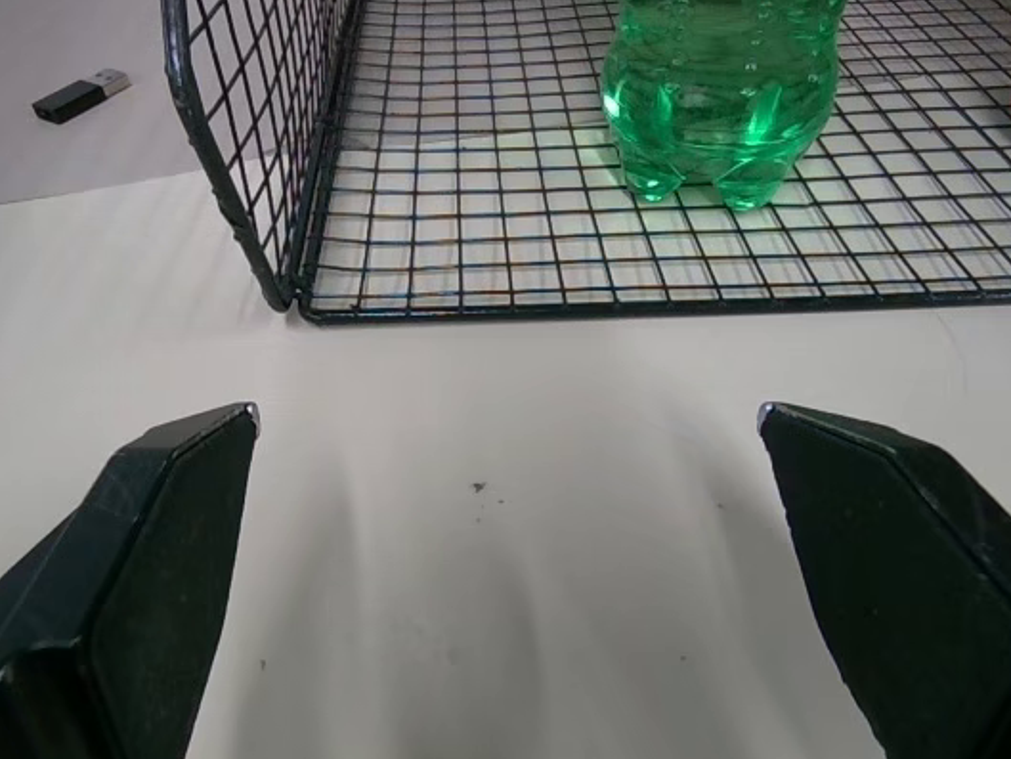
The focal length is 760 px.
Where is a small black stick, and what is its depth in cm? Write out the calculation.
Location: (81, 96)
Edges: (38, 117), (125, 74)
Size in the image = √((125 - 38)² + (117 - 74)²) = 97 px
Real size ≈ 3.7 cm
Depth = focal length × real size / size in the image = 760 × 3.7 / 97 = 29.0 cm
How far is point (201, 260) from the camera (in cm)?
22.0
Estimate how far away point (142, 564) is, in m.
0.07
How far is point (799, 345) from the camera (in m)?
0.18
